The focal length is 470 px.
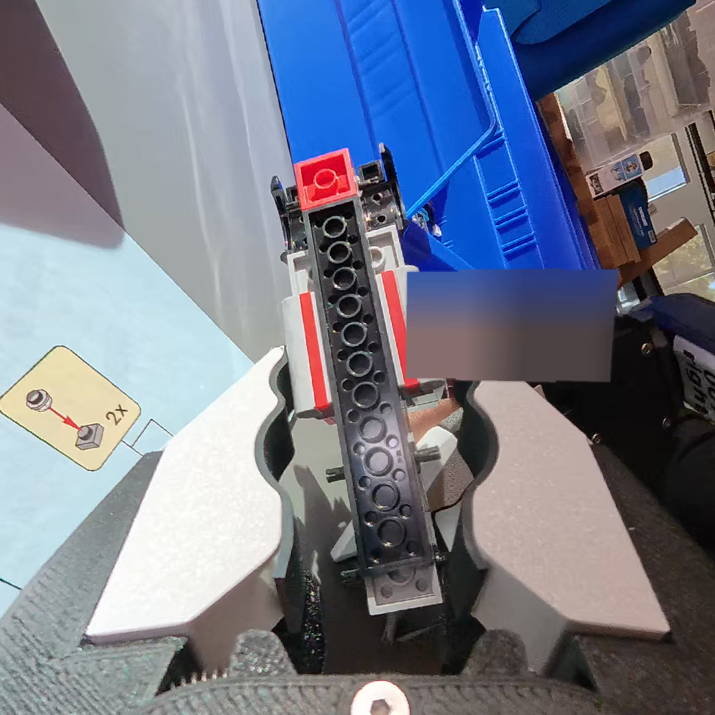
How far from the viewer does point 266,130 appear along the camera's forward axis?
0.247 meters

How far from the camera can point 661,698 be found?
50 mm

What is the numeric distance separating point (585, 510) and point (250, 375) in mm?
79

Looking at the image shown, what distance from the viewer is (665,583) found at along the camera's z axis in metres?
0.063

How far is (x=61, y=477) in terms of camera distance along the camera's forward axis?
113 millimetres

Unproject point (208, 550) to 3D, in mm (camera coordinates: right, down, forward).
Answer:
(-23, 30, 71)

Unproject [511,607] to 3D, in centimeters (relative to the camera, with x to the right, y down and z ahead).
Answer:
(2.2, 3.6, 6.4)

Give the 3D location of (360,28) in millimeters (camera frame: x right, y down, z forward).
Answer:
(2, -148, 227)

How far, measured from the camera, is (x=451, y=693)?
4.9 centimetres

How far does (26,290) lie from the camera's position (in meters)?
0.123

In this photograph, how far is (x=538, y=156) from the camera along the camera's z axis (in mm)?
376

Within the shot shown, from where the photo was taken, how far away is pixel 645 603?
0.199 ft

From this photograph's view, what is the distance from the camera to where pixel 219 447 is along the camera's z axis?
0.093m

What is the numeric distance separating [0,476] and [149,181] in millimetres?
109

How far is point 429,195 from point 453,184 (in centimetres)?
23.3
